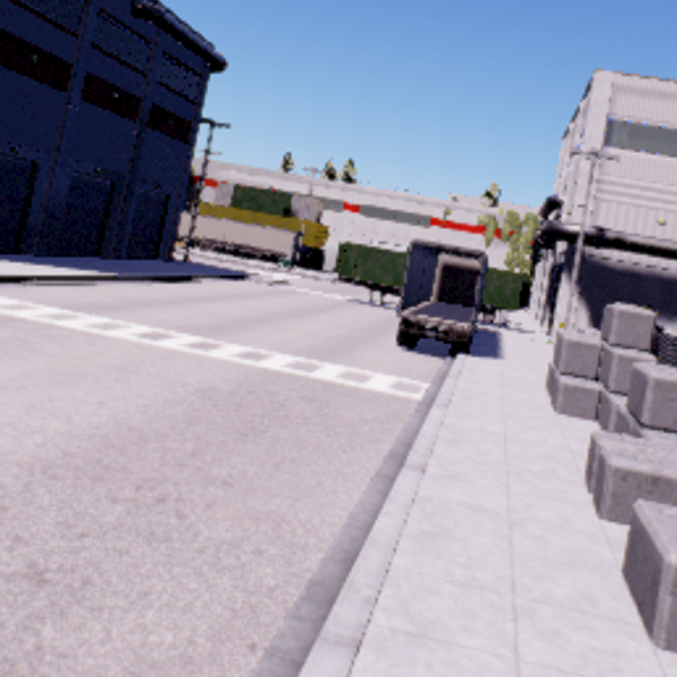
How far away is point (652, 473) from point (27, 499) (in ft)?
25.9

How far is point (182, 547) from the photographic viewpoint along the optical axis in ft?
30.3

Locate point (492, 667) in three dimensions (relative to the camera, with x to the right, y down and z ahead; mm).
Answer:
(1241, 2511, 7124)

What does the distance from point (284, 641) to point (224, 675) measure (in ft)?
2.19

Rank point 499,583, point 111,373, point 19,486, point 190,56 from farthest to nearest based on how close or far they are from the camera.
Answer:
point 190,56 → point 111,373 → point 19,486 → point 499,583

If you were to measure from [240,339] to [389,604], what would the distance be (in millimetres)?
18462

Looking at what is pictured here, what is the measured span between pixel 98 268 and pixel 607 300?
84.5 ft

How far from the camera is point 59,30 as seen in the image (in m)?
37.9

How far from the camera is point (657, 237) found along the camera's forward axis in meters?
43.2

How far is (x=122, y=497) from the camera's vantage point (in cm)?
1041

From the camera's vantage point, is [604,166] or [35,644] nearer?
[35,644]

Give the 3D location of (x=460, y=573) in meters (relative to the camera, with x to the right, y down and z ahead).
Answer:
(1.28, 2.29, 9.04)

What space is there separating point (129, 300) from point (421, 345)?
1136cm

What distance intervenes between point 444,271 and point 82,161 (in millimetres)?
19628

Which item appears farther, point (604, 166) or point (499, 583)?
point (604, 166)

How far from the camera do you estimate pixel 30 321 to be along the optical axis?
2232 cm

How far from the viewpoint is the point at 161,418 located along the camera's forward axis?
14.5 meters

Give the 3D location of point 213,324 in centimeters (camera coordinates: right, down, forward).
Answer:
(-408, -70, 2875)

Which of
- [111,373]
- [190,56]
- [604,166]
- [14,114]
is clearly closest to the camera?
[111,373]

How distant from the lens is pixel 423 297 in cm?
4022

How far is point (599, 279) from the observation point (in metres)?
44.0

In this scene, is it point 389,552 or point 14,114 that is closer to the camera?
point 389,552

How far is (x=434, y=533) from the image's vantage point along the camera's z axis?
33.2 ft
